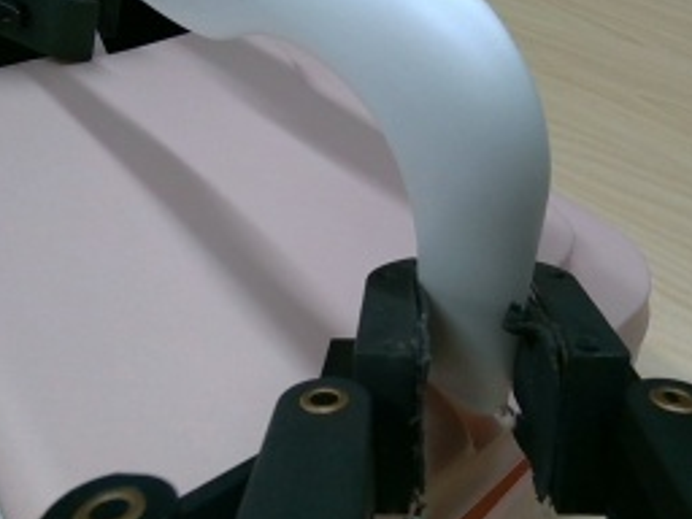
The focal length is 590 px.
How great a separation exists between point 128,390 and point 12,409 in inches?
0.74

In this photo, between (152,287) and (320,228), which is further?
(320,228)

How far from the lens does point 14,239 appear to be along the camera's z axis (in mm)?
154

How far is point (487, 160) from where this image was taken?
0.243 ft

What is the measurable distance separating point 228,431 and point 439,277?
0.140ft

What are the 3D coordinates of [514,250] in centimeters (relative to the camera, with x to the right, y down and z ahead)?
(2.4, -0.1, 8.2)

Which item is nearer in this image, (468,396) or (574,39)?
(468,396)

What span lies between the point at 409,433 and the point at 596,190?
32.7 cm

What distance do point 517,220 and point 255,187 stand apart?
0.345 ft

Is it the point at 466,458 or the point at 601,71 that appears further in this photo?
the point at 601,71

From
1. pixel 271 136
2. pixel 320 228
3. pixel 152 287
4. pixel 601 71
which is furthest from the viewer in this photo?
pixel 601 71

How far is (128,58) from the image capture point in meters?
0.228

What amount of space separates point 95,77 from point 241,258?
0.116 m

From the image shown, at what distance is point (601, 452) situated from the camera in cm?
7.2

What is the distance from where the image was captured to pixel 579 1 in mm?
488

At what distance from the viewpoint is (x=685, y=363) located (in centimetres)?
27.7

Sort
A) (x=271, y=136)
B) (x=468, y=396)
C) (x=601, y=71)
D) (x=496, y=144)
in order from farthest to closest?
(x=601, y=71) > (x=271, y=136) > (x=468, y=396) > (x=496, y=144)

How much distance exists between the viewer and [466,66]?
0.070 metres

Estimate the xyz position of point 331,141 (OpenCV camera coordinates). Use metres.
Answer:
(-0.004, -0.037, 0.188)

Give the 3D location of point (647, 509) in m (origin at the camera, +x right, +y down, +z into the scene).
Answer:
(0.034, 0.028, 0.062)

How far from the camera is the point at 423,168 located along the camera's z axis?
0.080 m

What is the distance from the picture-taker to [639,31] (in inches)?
17.55

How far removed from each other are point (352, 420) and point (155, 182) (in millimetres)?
129
